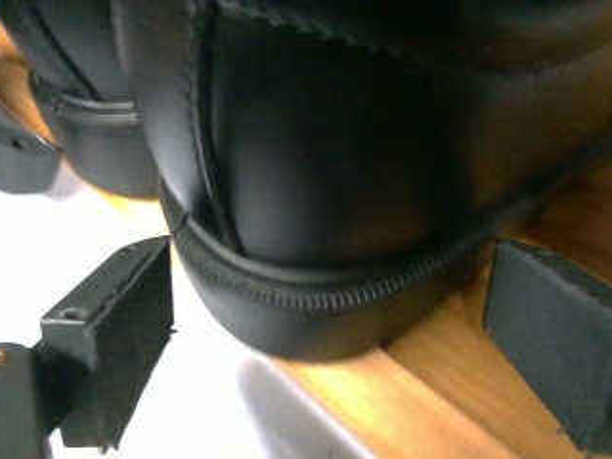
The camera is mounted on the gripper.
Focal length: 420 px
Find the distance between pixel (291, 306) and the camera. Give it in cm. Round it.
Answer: 9
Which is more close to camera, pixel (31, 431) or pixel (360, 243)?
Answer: pixel (31, 431)
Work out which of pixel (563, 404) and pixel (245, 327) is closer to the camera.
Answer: pixel (563, 404)
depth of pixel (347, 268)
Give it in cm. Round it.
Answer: 9
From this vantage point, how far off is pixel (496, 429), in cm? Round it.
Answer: 10
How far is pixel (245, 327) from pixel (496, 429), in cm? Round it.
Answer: 6
